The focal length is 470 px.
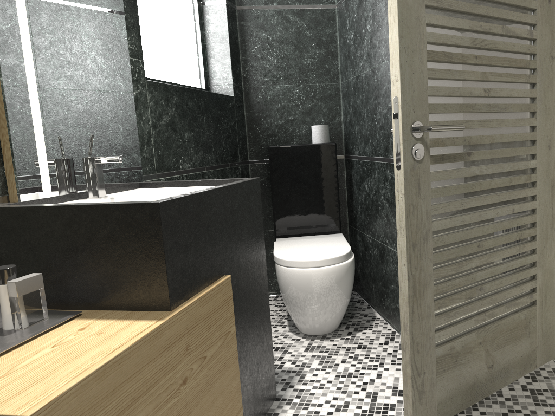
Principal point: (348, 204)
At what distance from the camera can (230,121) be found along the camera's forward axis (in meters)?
3.30

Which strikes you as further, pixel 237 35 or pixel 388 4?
pixel 237 35

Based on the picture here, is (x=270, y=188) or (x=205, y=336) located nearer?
(x=205, y=336)

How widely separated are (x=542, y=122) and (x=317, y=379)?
5.53ft

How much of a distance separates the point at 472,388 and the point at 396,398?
13.8 inches

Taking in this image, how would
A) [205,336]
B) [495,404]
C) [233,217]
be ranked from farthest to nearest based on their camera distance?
[495,404], [233,217], [205,336]

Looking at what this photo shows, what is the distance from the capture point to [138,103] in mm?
2273

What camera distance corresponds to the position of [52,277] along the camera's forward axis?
144 cm

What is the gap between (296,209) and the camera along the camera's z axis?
3459 mm

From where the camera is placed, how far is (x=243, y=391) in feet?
6.17

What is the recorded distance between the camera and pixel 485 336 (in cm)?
212

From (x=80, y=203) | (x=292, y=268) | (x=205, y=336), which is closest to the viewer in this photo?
(x=80, y=203)

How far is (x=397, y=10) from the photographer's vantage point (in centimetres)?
167

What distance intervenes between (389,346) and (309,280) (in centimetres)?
61

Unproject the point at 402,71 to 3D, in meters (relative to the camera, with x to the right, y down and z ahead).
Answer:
(0.19, -0.48, 1.70)

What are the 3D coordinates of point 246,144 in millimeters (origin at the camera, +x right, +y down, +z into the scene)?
(-769, -453, 3566)

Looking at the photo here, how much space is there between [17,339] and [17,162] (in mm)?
626

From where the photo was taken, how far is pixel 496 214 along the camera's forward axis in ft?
6.89

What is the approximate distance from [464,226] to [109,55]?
1.67 meters

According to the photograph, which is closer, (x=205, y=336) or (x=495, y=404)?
(x=205, y=336)

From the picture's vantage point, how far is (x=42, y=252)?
1.43 m

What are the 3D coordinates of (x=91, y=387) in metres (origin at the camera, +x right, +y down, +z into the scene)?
(-0.56, 0.40, 1.03)

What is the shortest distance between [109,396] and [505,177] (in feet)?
5.69
